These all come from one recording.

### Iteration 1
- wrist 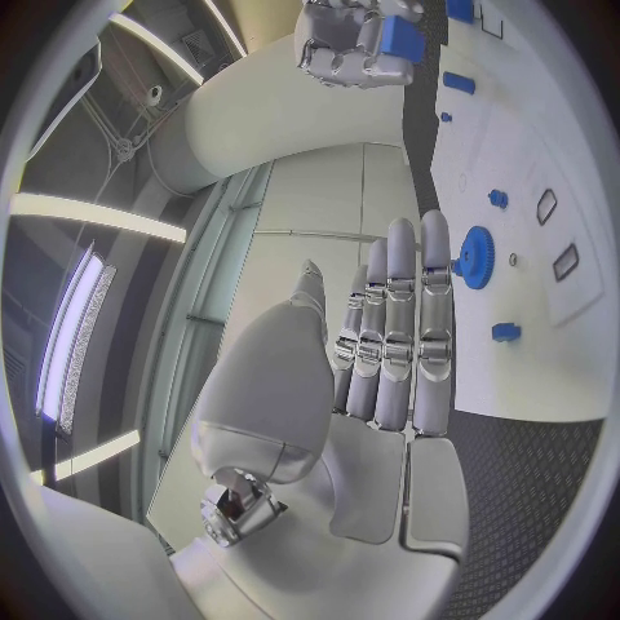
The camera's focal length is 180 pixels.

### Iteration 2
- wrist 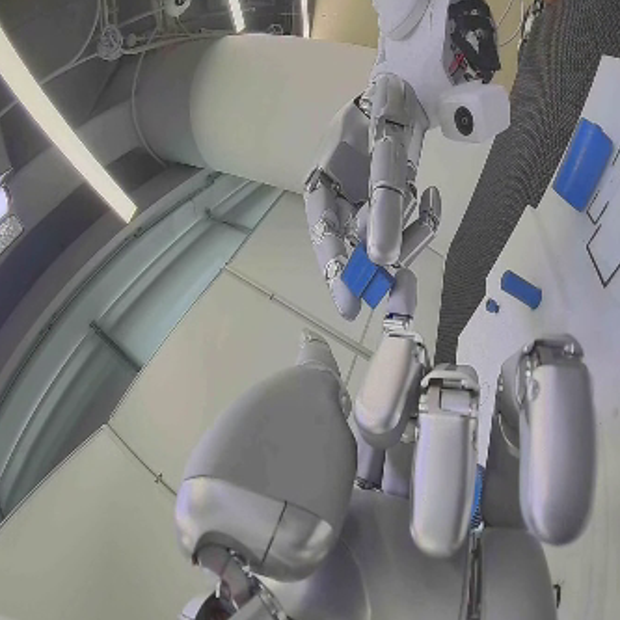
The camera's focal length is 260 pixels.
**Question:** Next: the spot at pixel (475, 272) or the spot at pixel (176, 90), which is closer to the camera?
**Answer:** the spot at pixel (475, 272)

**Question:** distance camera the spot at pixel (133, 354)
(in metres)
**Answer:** roughly 1.56 metres

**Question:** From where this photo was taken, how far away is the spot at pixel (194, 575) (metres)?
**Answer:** roughly 0.76 metres

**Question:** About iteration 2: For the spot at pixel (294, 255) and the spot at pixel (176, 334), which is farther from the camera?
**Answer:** the spot at pixel (294, 255)

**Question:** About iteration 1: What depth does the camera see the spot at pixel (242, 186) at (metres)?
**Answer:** roughly 2.01 metres

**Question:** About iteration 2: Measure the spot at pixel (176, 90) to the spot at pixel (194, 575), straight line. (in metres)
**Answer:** roughly 2.17 metres

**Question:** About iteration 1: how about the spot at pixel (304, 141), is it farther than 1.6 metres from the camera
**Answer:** nope

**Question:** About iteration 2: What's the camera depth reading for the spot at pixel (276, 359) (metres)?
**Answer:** roughly 1.24 metres

